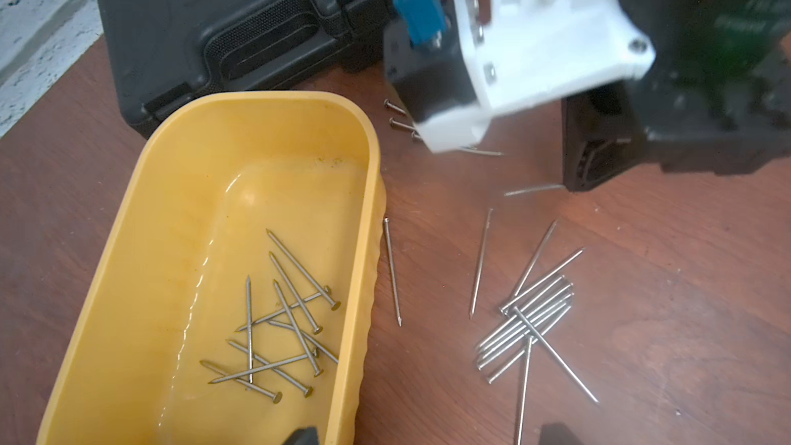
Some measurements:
(1) How far ahead of your fingertips is the loose nails at (526,319), counting only the way the gripper faces? A rough figure will do. Answer in a sentence.
Solution: To be level with the loose nails at (526,319), the gripper must still advance 116 mm.
(2) how far left-right is the storage box at (132,299) relative to the hand
A rough figure will do. Answer in a sentence.
Solution: The lateral move that lines the hand up with the storage box at (132,299) is 186 mm to the left.
(3) what's the forward distance to the storage box at (132,299) from the fingertips along the approach axis
A rough figure will do. Answer in a sentence.
Solution: Projected onto the approach axis, the distance from the fingertips to the storage box at (132,299) comes to 111 mm.
(4) Measure the sideways offset of the loose nails at (526,319) from the jaws. A rough figure will do. Answer in a sentence.
Solution: The lateral offset of the loose nails at (526,319) from the gripper fingertips is 62 mm to the right.
